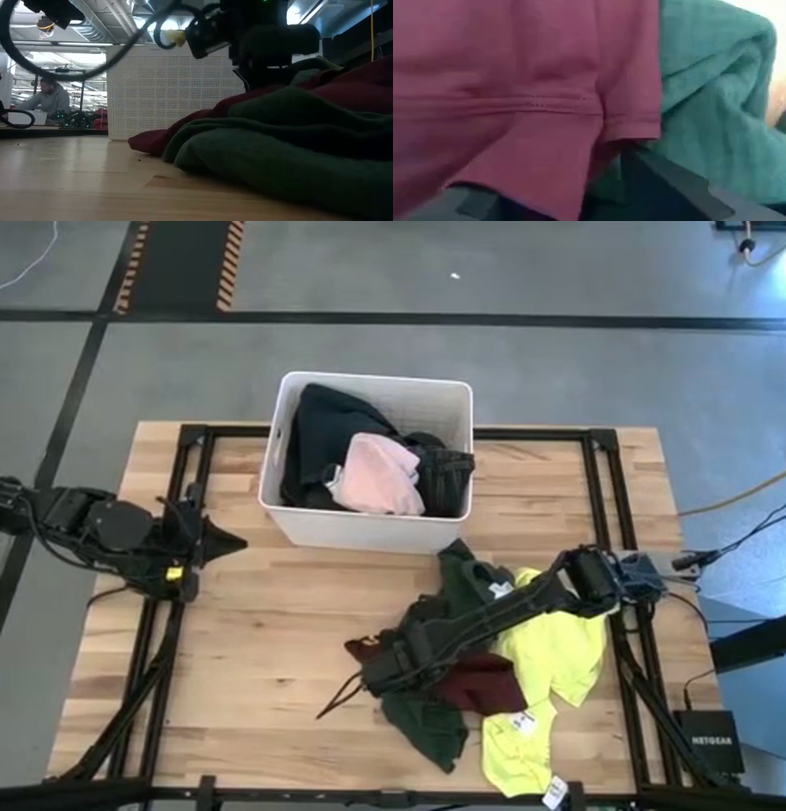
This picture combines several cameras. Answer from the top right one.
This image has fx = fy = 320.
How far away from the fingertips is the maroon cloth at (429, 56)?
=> 58 millimeters.
